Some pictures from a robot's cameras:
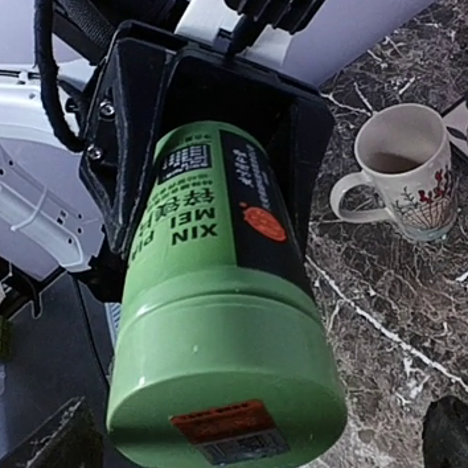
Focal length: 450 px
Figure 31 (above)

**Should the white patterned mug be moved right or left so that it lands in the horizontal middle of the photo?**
Left

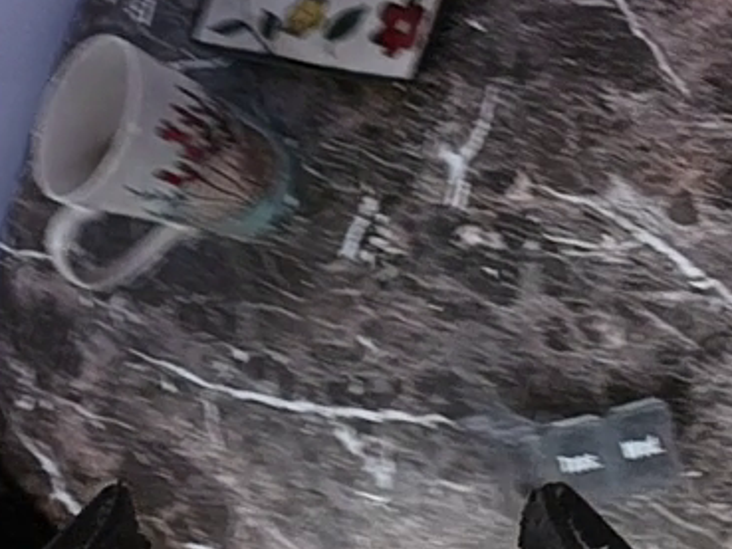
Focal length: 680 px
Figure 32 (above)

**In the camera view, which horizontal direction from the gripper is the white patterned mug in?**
Left

